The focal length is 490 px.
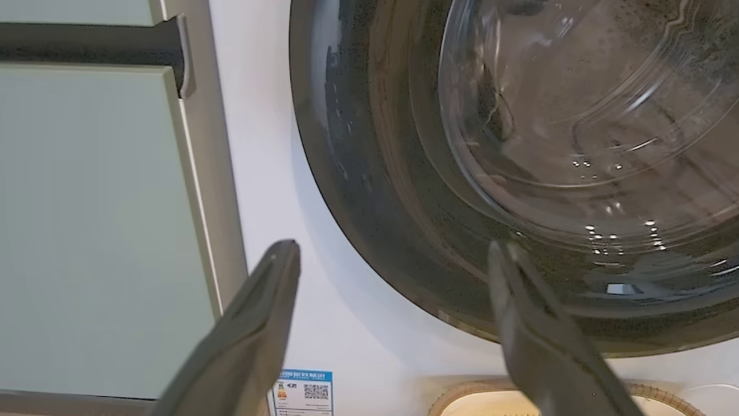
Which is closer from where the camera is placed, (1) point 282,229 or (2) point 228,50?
(2) point 228,50

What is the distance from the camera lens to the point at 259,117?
33.9 centimetres

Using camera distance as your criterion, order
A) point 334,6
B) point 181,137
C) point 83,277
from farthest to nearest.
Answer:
point 83,277 → point 181,137 → point 334,6

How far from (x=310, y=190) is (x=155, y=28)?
0.152m

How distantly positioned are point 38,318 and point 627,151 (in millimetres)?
546

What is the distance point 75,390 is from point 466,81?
53.3 cm

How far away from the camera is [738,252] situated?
35.2 cm

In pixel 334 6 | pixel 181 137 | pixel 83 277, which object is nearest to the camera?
pixel 334 6

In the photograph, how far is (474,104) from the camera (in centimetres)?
33.4

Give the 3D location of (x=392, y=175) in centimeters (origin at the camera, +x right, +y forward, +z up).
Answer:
(1.6, 33.7, 2.2)

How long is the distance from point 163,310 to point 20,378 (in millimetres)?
224

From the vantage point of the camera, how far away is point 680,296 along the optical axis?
0.370m

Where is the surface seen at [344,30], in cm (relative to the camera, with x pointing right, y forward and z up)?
(-1.5, 27.7, 10.2)

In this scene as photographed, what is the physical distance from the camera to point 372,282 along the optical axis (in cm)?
42.5

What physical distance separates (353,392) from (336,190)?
0.282 meters

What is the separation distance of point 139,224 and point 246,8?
0.676ft

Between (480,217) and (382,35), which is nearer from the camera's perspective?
(382,35)

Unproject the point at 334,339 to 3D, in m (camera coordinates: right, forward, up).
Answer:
(-0.034, 0.474, -0.126)

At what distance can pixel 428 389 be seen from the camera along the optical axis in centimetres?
51.6

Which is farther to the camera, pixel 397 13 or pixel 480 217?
pixel 480 217

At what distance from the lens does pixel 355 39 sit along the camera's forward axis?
11.06 inches

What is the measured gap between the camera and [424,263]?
372mm

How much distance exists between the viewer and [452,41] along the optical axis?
0.304 meters
